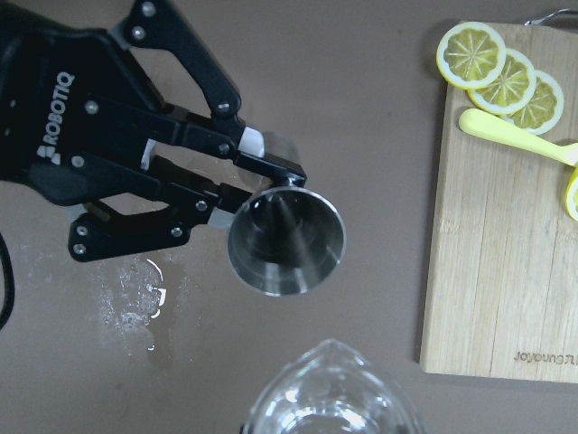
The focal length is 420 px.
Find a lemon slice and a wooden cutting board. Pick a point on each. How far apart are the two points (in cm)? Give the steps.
Lemon slice: pixel (538, 117), depth ≈ 37.3 cm
Wooden cutting board: pixel (500, 318), depth ≈ 39.6 cm
Difference in the image plane ≈ 18.7 cm
Depth difference = 39.6 - 37.3 = 2.3 cm
Straight-line distance = √(difference in the image plane² + depth difference²) = √(18.7² + 2.3²) = 18.8 cm
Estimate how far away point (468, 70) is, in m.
0.37
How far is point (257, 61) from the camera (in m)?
0.39
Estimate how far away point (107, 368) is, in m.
0.42
